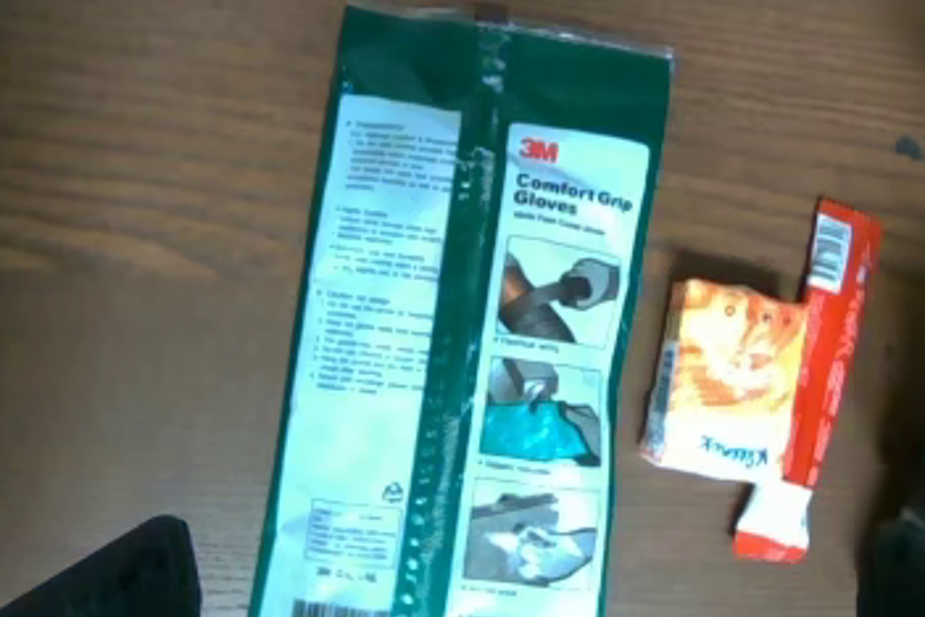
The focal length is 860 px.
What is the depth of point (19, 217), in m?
0.328
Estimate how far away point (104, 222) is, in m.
0.333
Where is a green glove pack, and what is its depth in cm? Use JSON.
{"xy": [425, 615], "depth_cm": 32.1}
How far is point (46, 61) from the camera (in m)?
0.336
